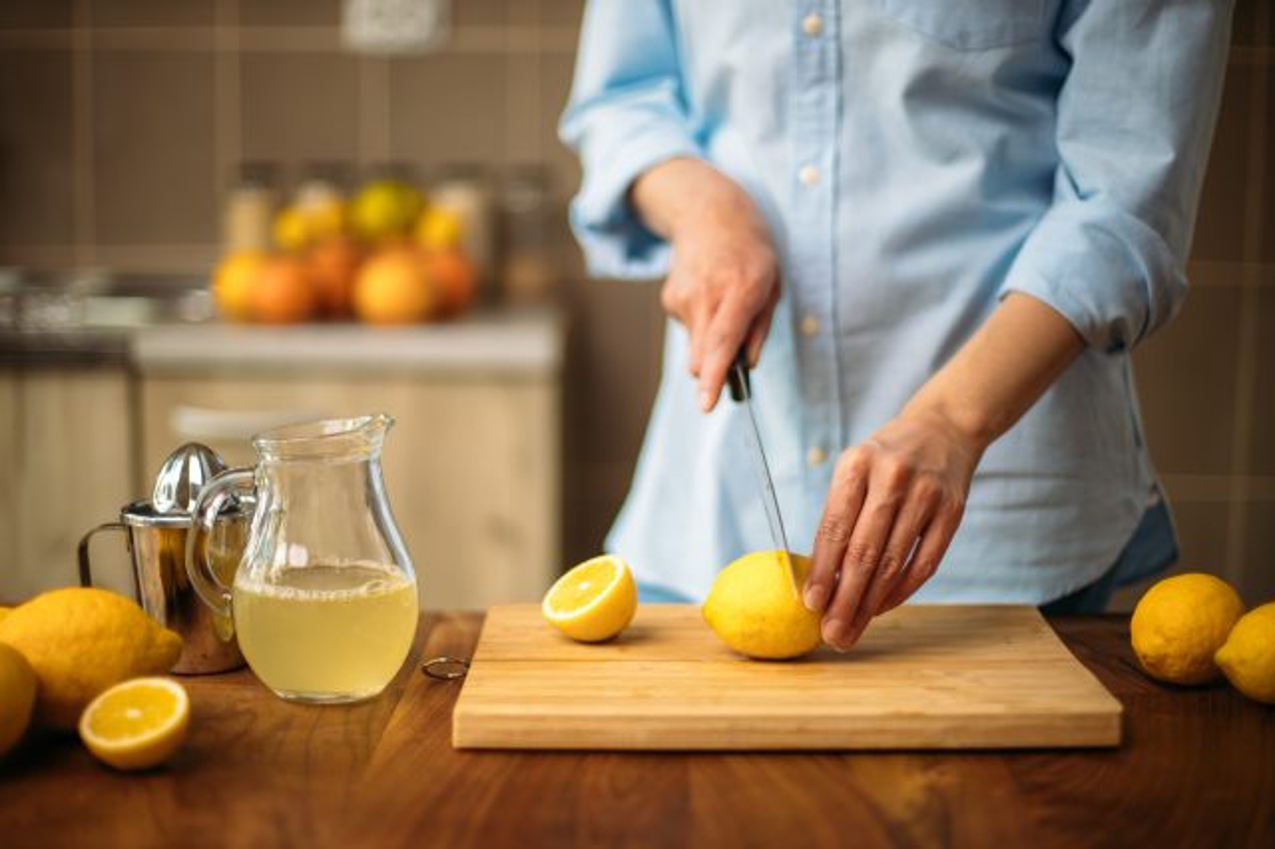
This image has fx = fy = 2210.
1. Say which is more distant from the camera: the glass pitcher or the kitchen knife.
The kitchen knife is more distant.
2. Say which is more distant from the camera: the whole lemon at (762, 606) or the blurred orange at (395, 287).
The blurred orange is more distant.
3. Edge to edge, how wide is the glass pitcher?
Approximately 0.1 m.
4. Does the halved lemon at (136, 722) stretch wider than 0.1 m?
no
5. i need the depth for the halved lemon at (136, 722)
The camera is 1.1 m from the halved lemon at (136, 722).
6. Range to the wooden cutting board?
Roughly 1.2 m.
